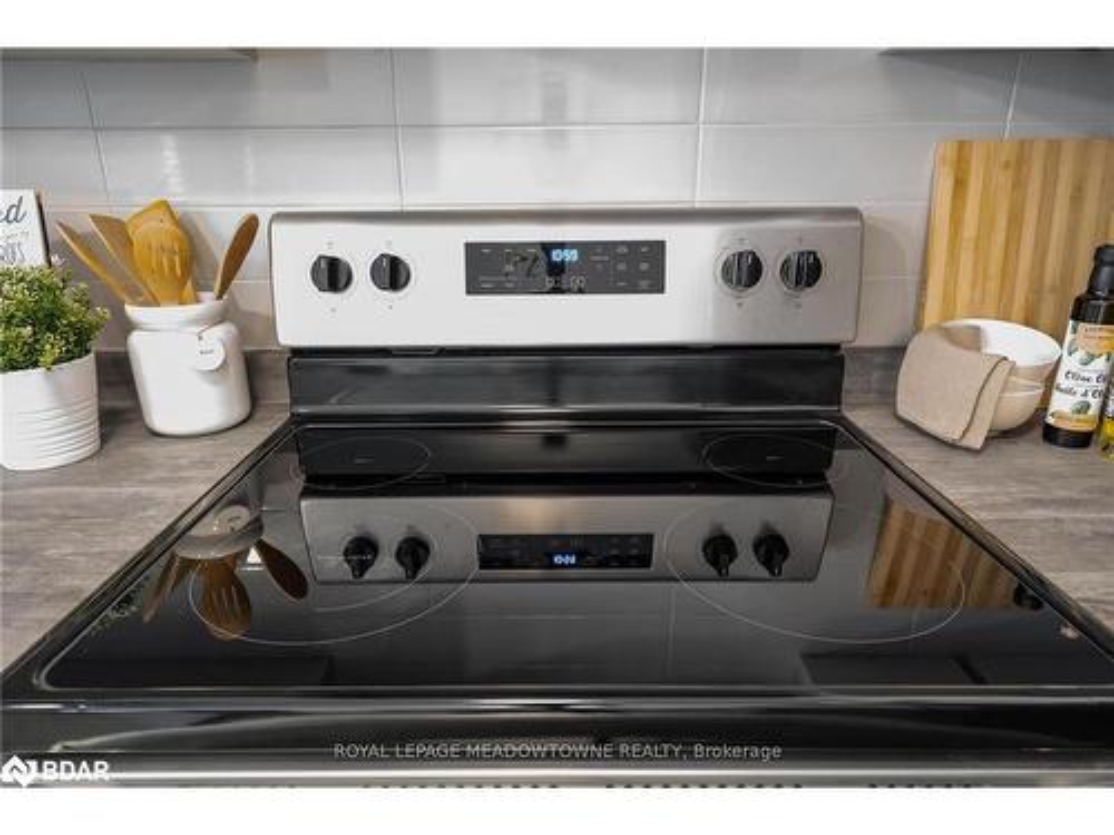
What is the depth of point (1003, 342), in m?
0.960
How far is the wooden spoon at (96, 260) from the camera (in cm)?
90.8
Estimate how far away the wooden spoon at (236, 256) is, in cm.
95.1
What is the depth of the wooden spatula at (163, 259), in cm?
93.6
